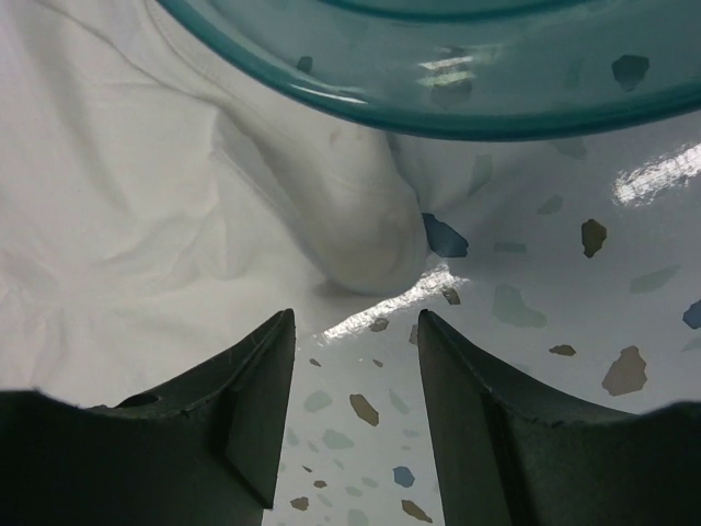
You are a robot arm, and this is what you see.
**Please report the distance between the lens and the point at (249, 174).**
158 millimeters

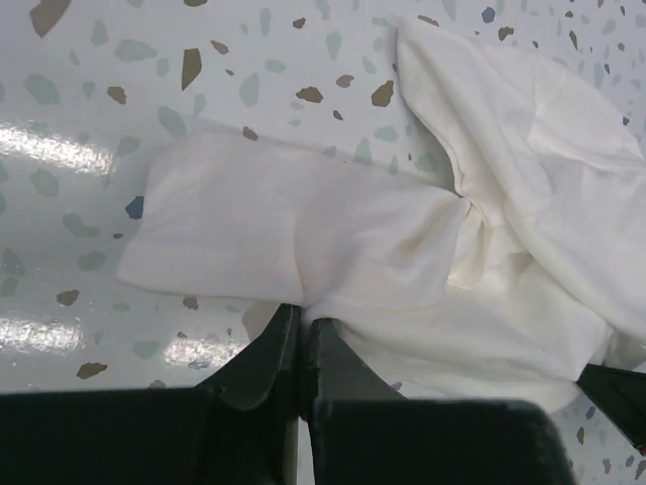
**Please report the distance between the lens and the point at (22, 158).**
209 millimeters

